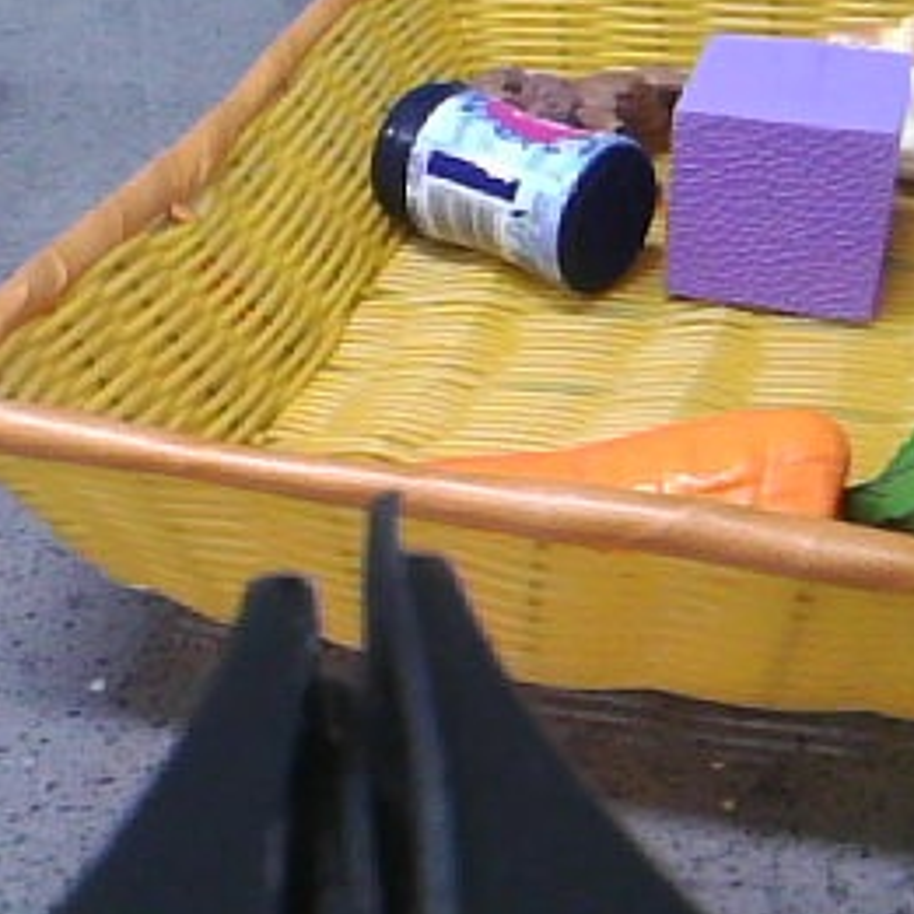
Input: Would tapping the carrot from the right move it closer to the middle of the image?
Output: Yes.
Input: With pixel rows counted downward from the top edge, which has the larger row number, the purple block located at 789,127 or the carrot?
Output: The carrot.
